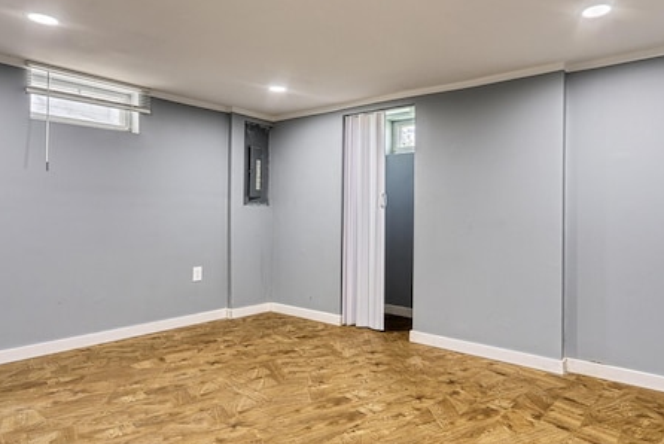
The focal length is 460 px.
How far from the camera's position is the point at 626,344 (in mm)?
2966

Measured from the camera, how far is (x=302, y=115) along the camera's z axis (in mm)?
5017

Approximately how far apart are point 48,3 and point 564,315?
3.74m

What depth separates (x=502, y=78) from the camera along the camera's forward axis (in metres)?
3.47

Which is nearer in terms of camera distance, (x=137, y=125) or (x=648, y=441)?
(x=648, y=441)

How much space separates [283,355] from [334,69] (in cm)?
225

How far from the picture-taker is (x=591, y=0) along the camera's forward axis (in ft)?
7.29

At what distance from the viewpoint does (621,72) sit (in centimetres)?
299

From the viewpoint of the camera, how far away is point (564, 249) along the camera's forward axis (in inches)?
126

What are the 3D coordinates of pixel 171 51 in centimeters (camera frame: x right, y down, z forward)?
(-109, -117, 322)

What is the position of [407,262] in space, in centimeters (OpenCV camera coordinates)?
(87, 46, 519)

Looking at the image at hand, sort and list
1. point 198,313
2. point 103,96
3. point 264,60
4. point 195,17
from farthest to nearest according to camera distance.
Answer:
point 198,313 → point 103,96 → point 264,60 → point 195,17

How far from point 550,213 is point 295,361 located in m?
2.18

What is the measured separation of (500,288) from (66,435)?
2881 millimetres

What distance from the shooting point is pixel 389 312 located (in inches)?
209

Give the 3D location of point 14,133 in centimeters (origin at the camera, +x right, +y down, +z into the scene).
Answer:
(-233, -66, 358)

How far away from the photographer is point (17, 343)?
11.9 ft

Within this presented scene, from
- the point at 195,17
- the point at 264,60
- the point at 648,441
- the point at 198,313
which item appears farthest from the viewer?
the point at 198,313

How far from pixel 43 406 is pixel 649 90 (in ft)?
13.8

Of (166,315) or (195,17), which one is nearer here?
(195,17)

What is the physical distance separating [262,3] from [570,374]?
3.12 meters

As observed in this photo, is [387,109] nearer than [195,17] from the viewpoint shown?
No

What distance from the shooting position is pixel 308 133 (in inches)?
196
